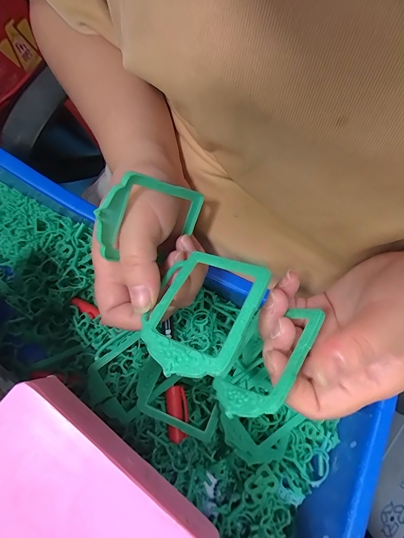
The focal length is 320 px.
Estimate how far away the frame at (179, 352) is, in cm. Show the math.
Edge pixels: (227, 258), (168, 376)
Actual span ~ 6.9 cm
Apparent span = sqrt((227 - 168)**2 + (376 - 258)**2) = 132 px
Depth = focal length * actual span / apparent span = 320 * 6.9 / 132 = 16.7 cm
